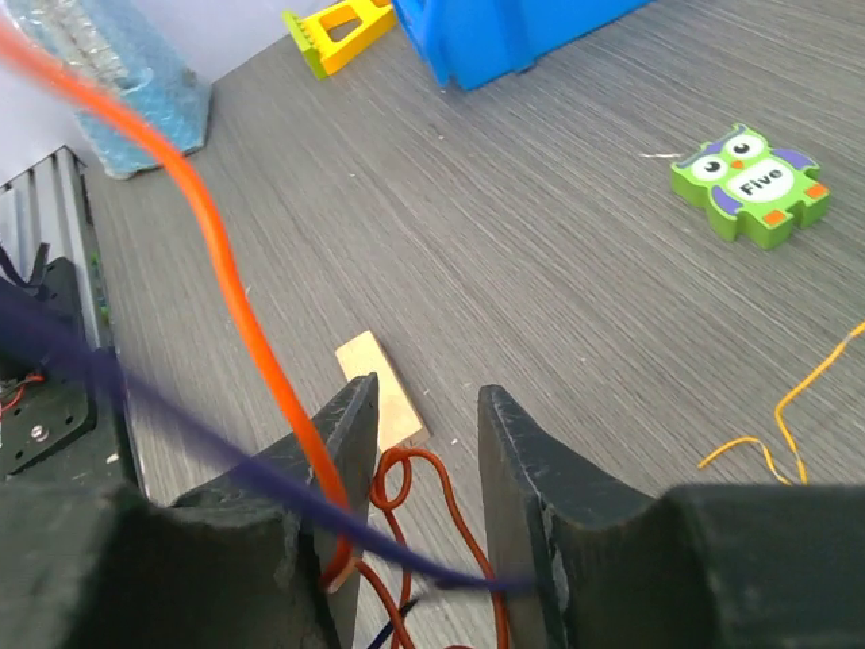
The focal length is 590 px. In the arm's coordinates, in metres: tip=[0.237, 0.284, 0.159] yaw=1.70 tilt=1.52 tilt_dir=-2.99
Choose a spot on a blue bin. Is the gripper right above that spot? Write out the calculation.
Blue bin: pixel (479, 39)
Spot straight below the gripper: (532, 547)
Error right in the picture ≈ 0.004 m
Error up in the picture ≈ 0.339 m
Picture right, in the arm's axes = (cos(yaw), sin(yaw)) = (cos(1.70), sin(1.70)) = (-0.129, 0.992)
Picture up, in the arm's axes = (-sin(yaw), cos(yaw)) = (-0.992, -0.129)
Move = error right × picture right + error up × picture up = 0.004 × (-0.129, 0.992) + 0.339 × (-0.992, -0.129) = (-0.337, -0.040) m
New position = tip + move = (0.237, 0.284) + (-0.337, -0.040) = (-0.100, 0.244) m
Length of the move = √((-0.337)² + (-0.040)²) = 0.339 m
Lined up (within 0.02 m)? 0.339 ≥ 0.02, so no
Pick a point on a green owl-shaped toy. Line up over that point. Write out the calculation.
Green owl-shaped toy: pixel (742, 179)
Spot straight below the gripper: (532, 547)
Error right in the picture ≈ 0.133 m
Error up in the picture ≈ 0.169 m
Picture right, in the arm's axes = (cos(yaw), sin(yaw)) = (cos(1.70), sin(1.70)) = (-0.129, 0.992)
Picture up, in the arm's axes = (-sin(yaw), cos(yaw)) = (-0.992, -0.129)
Move = error right × picture right + error up × picture up = 0.133 × (-0.129, 0.992) + 0.169 × (-0.992, -0.129) = (-0.185, 0.110) m
New position = tip + move = (0.237, 0.284) + (-0.185, 0.110) = (0.052, 0.394) m
Length of the move = √((-0.185)² + 0.110²) = 0.215 m
Lined up to begin with (within 0.02 m)? 0.215 ≥ 0.02, so no
